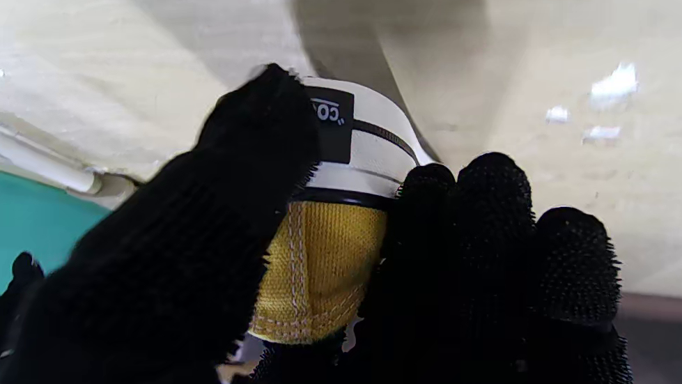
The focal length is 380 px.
<question>distance from the surface at column 538, row 82 to the surface at column 212, row 90?
Options: 12.3 inches | 2.8 inches | 5.8 inches | 1.3 inches</question>
<answer>5.8 inches</answer>
<question>Distance of the surface at column 538, row 82 from the lens?
Options: 11.5 inches | 5.4 inches | 24.7 inches</question>
<answer>5.4 inches</answer>
<question>what is distance of the surface at column 210, row 61 to the camera
Options: 12.4 inches | 6.7 inches | 22.8 inches | 3.6 inches</question>
<answer>6.7 inches</answer>
